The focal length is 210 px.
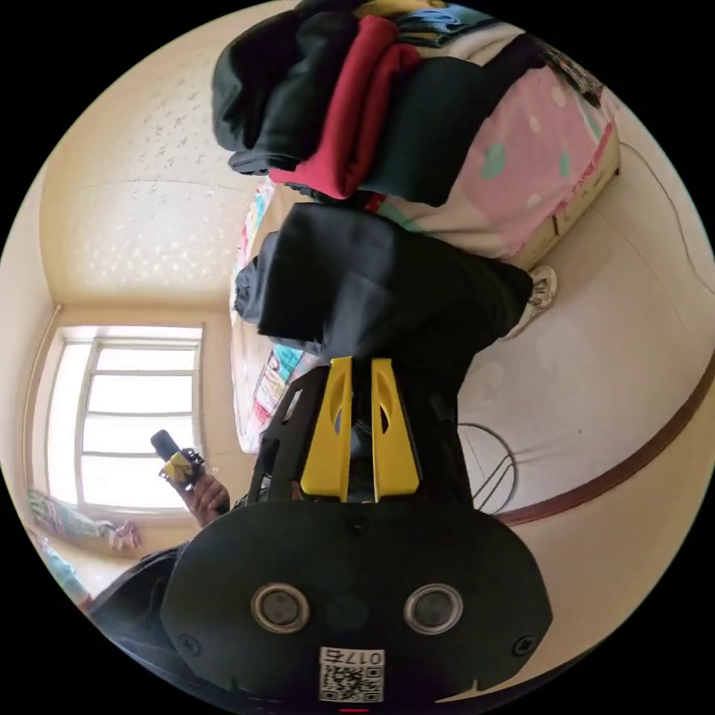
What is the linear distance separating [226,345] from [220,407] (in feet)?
2.12

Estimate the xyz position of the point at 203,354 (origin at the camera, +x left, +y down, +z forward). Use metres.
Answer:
(1.442, -0.095, 1.677)

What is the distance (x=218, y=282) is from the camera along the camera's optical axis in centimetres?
174.1

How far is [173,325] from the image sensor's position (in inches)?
64.13

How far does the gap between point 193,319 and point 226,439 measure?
130.9 centimetres

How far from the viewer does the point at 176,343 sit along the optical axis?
5.610 ft

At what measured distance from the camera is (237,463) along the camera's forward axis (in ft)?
4.48

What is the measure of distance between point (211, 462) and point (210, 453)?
65 millimetres

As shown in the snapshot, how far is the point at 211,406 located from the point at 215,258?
1336 mm

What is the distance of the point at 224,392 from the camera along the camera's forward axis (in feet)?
5.26

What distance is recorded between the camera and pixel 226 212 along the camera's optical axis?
4.018 feet

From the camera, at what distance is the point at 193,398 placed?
1.56 metres

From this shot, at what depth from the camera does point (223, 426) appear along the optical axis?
4.792 ft

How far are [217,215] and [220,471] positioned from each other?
2.03 m

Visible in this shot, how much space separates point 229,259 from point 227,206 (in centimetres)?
52.1

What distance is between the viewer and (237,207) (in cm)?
122.7

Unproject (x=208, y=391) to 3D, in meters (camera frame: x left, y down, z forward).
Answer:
(1.273, 0.237, 1.544)

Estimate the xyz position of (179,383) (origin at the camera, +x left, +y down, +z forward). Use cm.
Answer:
(169.5, 18.4, 157.6)
